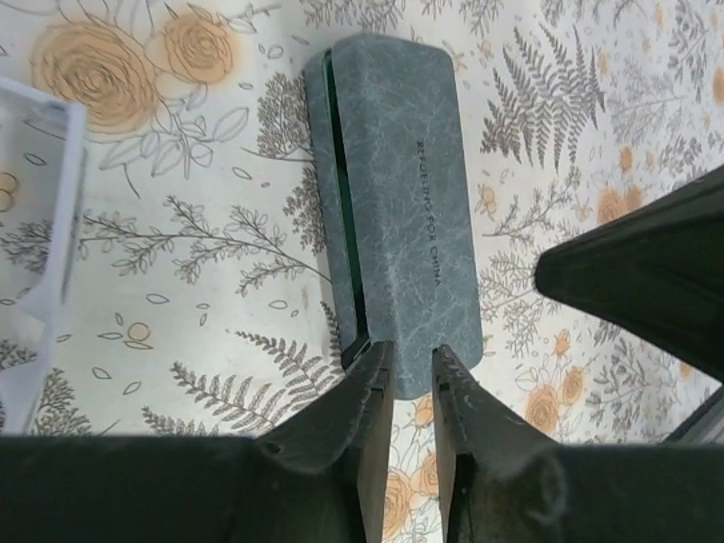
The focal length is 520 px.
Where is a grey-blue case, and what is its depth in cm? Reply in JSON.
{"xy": [396, 203], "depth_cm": 22.5}
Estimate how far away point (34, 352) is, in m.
0.176
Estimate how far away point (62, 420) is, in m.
0.183
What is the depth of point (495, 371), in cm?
33.9
